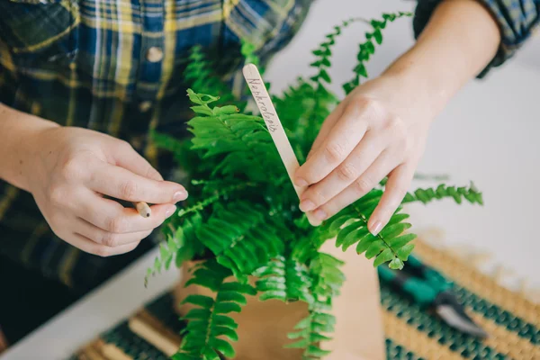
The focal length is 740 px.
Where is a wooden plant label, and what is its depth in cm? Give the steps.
Location: (272, 121)
Edges: (247, 64), (302, 192)
Size in pixels = sqrt((302 - 247)**2 + (192 - 64)**2) = 139 px
Actual size ~ 11.0 cm
Depth = focal length * actual size / size in pixels = 740 * 11.0 / 139 = 58.6 cm
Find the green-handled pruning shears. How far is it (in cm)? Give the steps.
Location: (430, 293)
Edges: (382, 265), (487, 336)
Size in pixels = sqrt((487 - 382)**2 + (336 - 265)**2) = 127 px
Actual size ~ 14.0 cm
Depth = focal length * actual size / size in pixels = 740 * 14.0 / 127 = 81.6 cm
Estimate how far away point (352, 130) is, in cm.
62.9
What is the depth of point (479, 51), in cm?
77.2
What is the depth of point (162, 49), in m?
0.811
